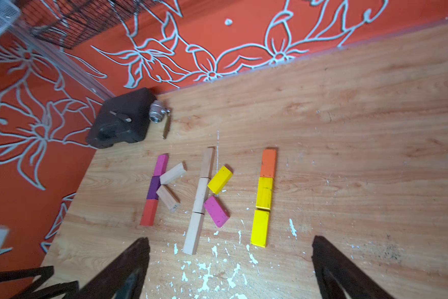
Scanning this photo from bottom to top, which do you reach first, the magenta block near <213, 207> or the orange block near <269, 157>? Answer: the magenta block
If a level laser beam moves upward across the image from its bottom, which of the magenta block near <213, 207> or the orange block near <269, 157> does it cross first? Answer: the magenta block
